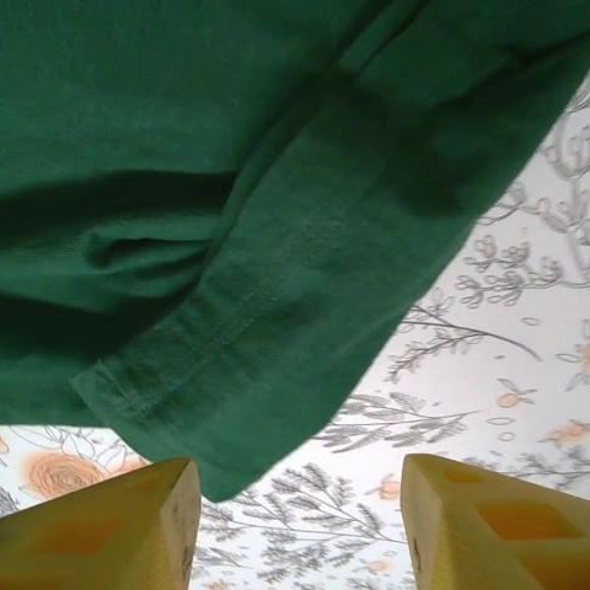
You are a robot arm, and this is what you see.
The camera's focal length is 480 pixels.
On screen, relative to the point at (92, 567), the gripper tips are higher.
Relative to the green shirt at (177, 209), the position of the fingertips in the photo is lower.
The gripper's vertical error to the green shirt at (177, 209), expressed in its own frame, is 3 cm up.
